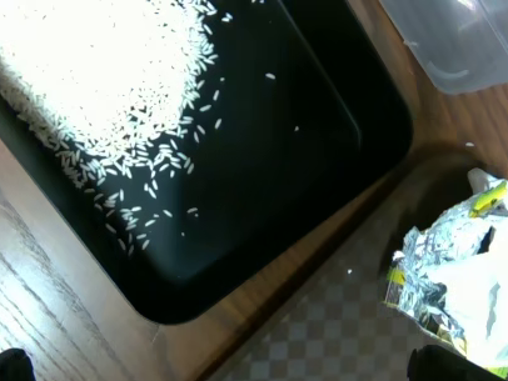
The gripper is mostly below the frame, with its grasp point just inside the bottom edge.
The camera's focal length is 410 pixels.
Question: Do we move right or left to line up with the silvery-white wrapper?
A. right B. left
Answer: A

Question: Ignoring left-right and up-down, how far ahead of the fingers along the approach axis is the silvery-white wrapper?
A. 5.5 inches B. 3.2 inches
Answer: A

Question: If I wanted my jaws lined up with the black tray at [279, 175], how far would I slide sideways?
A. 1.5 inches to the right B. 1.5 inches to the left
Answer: A

